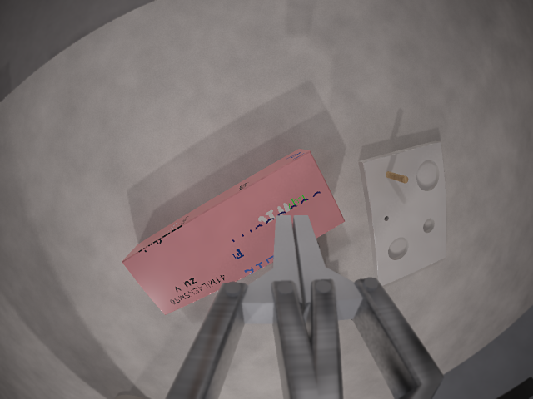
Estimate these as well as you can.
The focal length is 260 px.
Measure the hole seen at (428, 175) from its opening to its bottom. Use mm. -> Approx. 4 millimeters.
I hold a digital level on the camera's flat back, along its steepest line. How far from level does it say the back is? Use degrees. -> Approx. 14 deg.
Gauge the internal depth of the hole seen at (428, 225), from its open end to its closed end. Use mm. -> Approx. 4 millimeters.
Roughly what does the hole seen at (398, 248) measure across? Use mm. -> Approx. 21 millimeters.
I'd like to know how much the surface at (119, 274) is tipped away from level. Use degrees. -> Approx. 0 deg.
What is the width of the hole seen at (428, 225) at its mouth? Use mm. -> Approx. 13 millimeters.
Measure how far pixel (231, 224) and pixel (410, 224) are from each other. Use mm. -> Approx. 144 millimeters.
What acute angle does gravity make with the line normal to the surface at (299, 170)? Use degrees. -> Approx. 0 deg.
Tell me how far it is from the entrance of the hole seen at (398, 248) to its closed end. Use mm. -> Approx. 4 millimeters.
